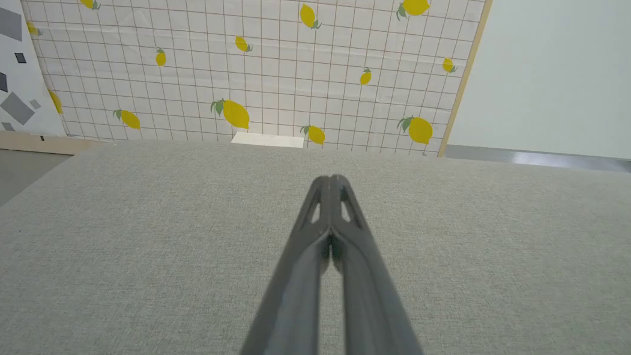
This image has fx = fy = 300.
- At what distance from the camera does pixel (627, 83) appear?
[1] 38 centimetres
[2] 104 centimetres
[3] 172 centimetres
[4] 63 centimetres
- [2]
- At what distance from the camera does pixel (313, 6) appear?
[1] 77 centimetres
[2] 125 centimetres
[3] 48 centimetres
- [1]
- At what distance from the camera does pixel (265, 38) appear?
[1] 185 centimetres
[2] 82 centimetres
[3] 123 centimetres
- [2]
